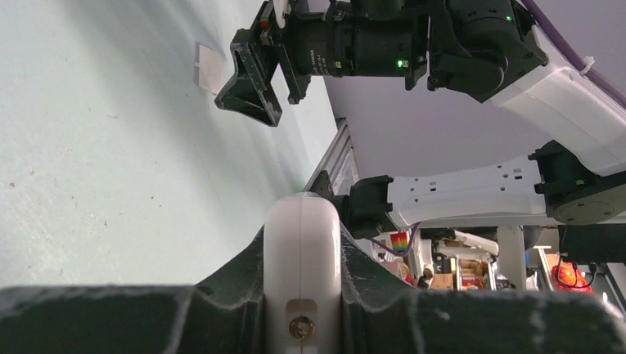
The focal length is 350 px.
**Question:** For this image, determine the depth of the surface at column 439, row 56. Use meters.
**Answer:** 0.274 meters

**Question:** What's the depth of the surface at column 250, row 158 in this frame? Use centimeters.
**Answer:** 45.9 centimeters

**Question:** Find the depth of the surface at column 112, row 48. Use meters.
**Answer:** 0.286 meters

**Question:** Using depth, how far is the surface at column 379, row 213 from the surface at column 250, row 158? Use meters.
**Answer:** 0.203 meters

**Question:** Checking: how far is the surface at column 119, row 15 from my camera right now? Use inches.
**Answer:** 11.6 inches

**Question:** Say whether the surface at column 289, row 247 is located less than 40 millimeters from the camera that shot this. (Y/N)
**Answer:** N

